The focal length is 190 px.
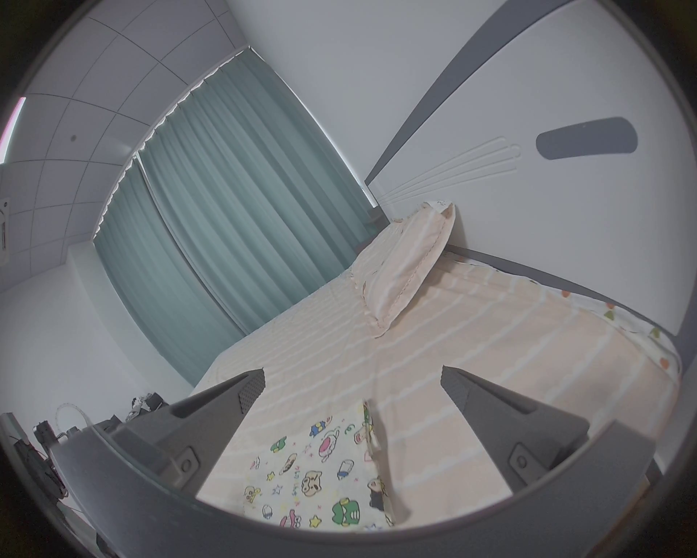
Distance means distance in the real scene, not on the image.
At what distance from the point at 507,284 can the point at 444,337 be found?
0.19m

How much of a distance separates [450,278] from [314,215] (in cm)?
131.9

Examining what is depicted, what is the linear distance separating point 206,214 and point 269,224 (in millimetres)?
657

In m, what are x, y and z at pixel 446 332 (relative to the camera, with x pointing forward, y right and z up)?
(0.380, 0.217, -0.118)

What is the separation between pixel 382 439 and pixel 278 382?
0.46m

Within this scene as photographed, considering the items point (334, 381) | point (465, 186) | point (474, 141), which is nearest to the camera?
point (474, 141)

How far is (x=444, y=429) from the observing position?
21.8 cm

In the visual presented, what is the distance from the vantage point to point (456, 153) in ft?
1.10

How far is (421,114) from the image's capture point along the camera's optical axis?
344 mm

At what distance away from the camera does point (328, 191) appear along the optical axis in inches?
60.08

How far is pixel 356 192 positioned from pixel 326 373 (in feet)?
4.77

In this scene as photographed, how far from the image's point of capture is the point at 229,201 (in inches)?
56.39

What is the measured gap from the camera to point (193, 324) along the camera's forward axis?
5.639 feet

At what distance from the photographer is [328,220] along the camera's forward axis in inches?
62.45

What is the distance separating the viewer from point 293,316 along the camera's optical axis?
1172 millimetres

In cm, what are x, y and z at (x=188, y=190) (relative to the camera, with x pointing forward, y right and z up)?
(134.9, -152.5, 85.2)

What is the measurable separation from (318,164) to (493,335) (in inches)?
65.46

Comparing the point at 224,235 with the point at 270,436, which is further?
the point at 224,235

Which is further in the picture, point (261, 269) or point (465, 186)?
point (261, 269)

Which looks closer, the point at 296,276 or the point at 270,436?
the point at 270,436

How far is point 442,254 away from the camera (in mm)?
647

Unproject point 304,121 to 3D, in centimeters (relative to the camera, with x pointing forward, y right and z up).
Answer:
(129.9, -37.4, 135.5)

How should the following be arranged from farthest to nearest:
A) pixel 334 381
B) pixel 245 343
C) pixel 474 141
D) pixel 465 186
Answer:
pixel 245 343 > pixel 334 381 > pixel 465 186 > pixel 474 141
